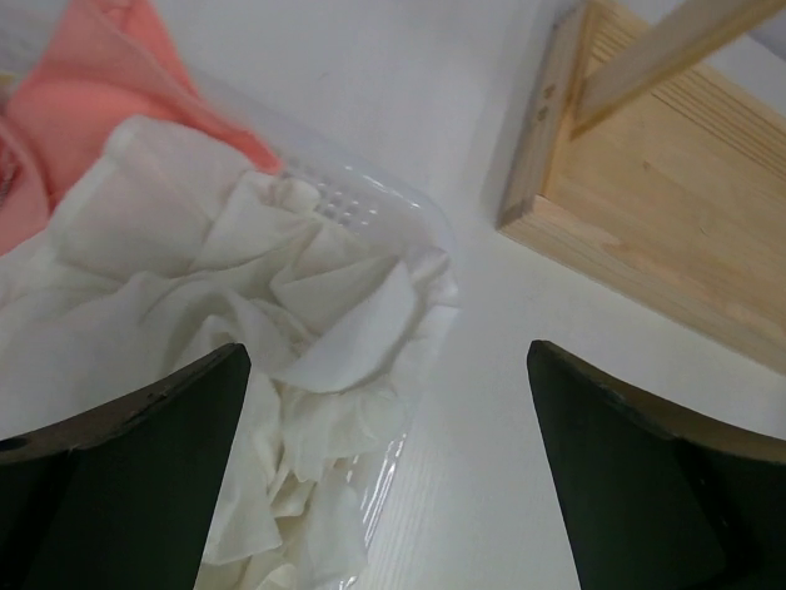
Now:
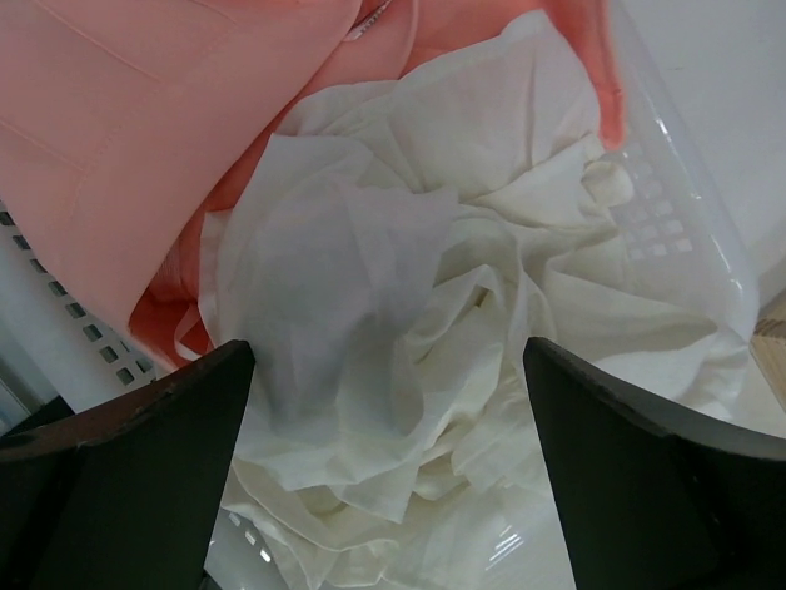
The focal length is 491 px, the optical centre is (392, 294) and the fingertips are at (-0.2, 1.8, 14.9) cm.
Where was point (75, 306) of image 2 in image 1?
out of view
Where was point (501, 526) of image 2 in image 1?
[354, 495]
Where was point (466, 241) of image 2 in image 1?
[188, 306]
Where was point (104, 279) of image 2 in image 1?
out of view
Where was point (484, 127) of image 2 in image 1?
[151, 217]
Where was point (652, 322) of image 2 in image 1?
[365, 278]
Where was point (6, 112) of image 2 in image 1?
out of view
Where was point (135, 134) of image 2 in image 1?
out of view
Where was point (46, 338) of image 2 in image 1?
out of view
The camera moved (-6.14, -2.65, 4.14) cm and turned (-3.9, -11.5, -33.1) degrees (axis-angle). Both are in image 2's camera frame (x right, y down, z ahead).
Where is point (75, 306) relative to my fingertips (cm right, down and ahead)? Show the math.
In image 1: out of view, so can't triangulate
Estimated depth ≈ 18.4 cm
Right of the camera = (x - centre x) · depth / focal length = (75 - 392) · 18.4 / 491 = -11.9 cm
Down from the camera = (y - centre y) · depth / focal length = (306 - 294) · 18.4 / 491 = 0.4 cm
From the fingertips = (right, down, depth) - fingertips = (-11.9, 0.4, 18.4) - (-0.2, 1.8, 14.9) = (-11.7, -1.4, 3.5) cm
Between the fingers? no
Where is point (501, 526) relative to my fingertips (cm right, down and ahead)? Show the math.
In image 1: (354, 495)
Lens distortion: small
Corrected for the turn = (354, 495) rotated by (3.9, 11.5, 33.1) degrees = (357, 432)
Shift in x = 357 - 501 = -144 px
Pixels from centre = 357 - 392 = -35 px
Depth = (focal length · move right - pixels from centre · move ahead) / shift = (491 · (-6.14) - (-35) · 4.14) / (-144) = (-3014.74 - (-144.9)) / (-144) = -2869.84 / (-144) = 19.9 cm
Right of the camera = (x - centre x) · depth / focal length = (501 - 392) · 19.9 / 491 = 4.4 cm
Down from the camera = (y - centre y) · depth / focal length = (526 - 294) · 19.9 / 491 = 9.4 cm
From the fingertips = (right, down, depth) - fingertips = (4.4, 9.4, 19.9) - (-0.2, 1.8, 14.9) = (4.6, 7.6, 5.0) cm
Between the fingers? no
